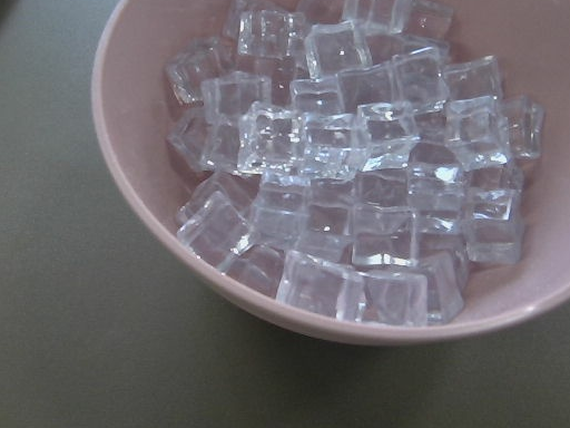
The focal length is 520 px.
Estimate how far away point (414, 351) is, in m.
0.249
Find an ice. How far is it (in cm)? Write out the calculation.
Position in the image: (379, 3)
Endpoints: (344, 1), (410, 8)
Size in the image = √((410 - 344)² + (8 - 1)²) = 66 px
True size ≈ 3.6 cm
Depth = focal length × true size / size in the image = 520 × 3.6 / 66 = 28.4 cm
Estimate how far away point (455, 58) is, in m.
0.303
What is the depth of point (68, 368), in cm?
23.6
